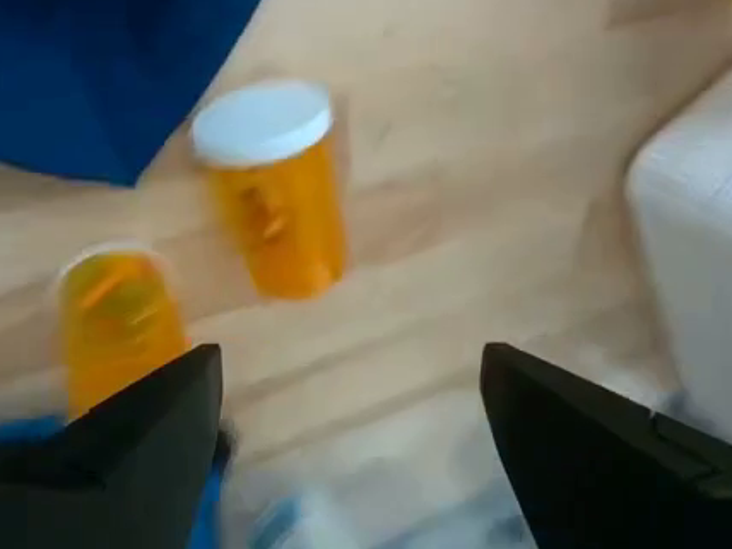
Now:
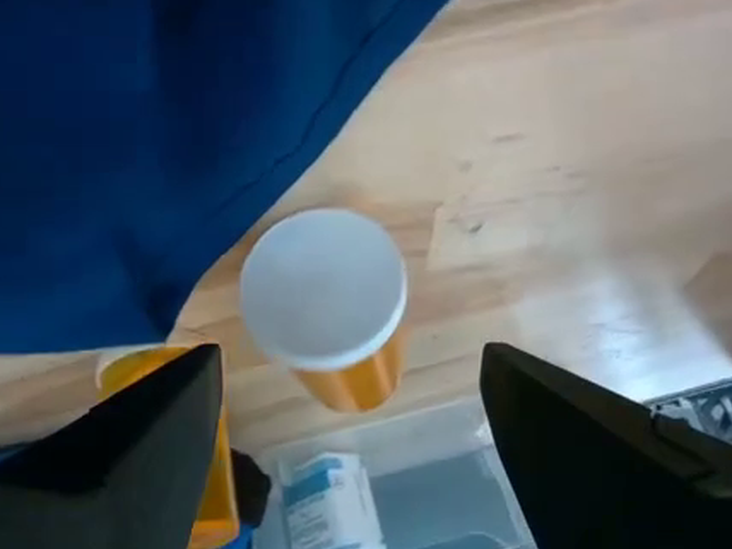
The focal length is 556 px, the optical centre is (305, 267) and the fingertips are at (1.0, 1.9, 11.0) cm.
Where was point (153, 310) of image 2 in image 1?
[118, 152]
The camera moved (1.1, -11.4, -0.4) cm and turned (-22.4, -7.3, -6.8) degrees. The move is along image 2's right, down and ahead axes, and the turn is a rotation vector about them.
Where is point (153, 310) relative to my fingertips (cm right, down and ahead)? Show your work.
Match in image 1: (118, 152)
Lens distortion: small
Corrected for the turn = (118, 152) rotated by (22.4, 7.3, 6.8) degrees = (199, -122)
Parallax in y = -122 - 310 = -432 px
Pixels from centre = -122 - 267 = -389 px
Depth = (focal length × move down - pixels from centre × move ahead) / parallax = (556 × (-11.4) - (-389) × (-0.4)) / (-432) = (-6338.4 - 155.6) / (-432) = -6494 / (-432) = 15.0 cm
Right of the camera = (x - centre x) × depth / focal length = (153 - 305) × 15.0 / 556 = -4.1 cm
Down from the camera = (y - centre y) × depth / focal length = (310 - 267) × 15.0 / 556 = 1.2 cm
Offset = (right, down, depth) - fingertips = (-4.1, 1.2, 15.0) - (1.0, 1.9, 11.0) = (-5.1, -0.7, 4.0) cm
Is that point where the fingertips would close? no
